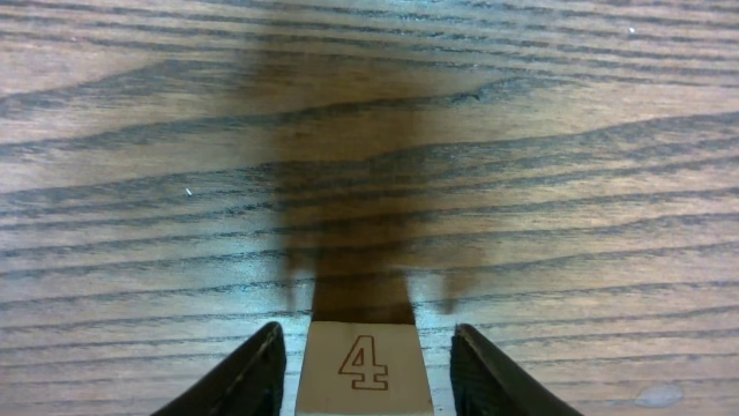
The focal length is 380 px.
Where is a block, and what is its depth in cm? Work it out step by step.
Location: (363, 376)
Edge pixels: (302, 368), (423, 367)
Apparent size = √((423 − 302)² + (368 − 367)²) = 121 px
True size ≈ 2.9 cm
Distance from the camera = focal length × true size / apparent size = 380 × 2.9 / 121 = 9.1 cm
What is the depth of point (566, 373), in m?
0.12
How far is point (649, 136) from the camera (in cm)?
8.8
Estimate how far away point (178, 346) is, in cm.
11.0
